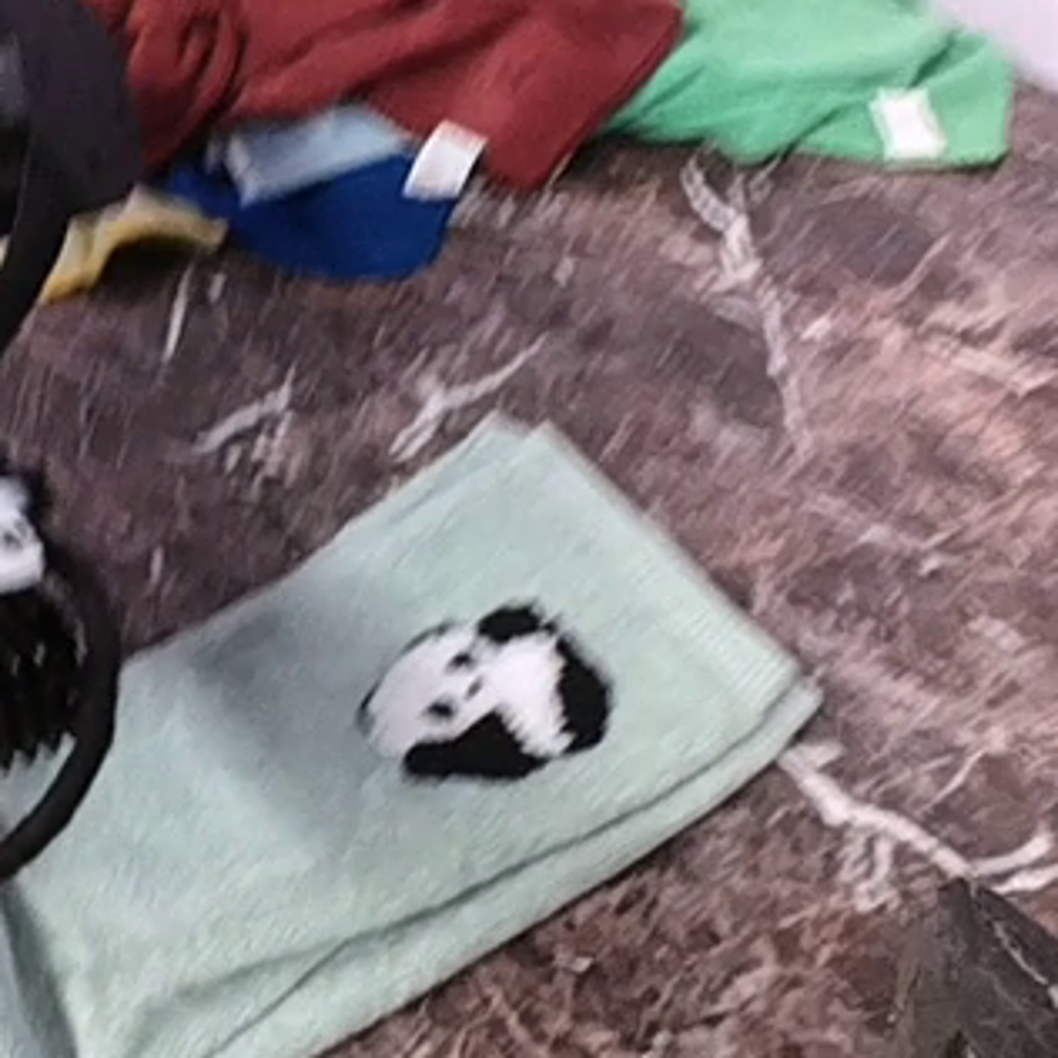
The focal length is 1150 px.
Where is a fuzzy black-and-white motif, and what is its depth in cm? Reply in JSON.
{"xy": [497, 698], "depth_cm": 29.0}
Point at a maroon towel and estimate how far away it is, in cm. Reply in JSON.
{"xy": [490, 38], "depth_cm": 47.1}
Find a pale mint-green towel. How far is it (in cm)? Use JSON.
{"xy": [252, 892], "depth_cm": 26.0}
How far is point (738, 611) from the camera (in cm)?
31.8
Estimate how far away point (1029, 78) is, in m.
0.52
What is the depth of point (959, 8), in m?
0.53
